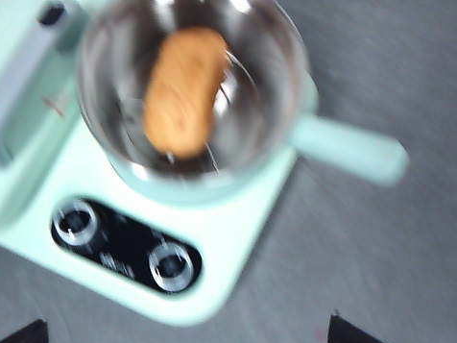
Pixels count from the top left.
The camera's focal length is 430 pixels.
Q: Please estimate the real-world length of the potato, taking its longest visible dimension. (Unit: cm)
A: The longest side of the potato is approximately 9.0 centimetres.
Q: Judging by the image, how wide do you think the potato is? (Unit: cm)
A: The potato is roughly 4.6 centimetres across.
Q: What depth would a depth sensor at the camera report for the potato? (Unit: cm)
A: The distance from the camera to the potato comes out to 28.7 centimetres.
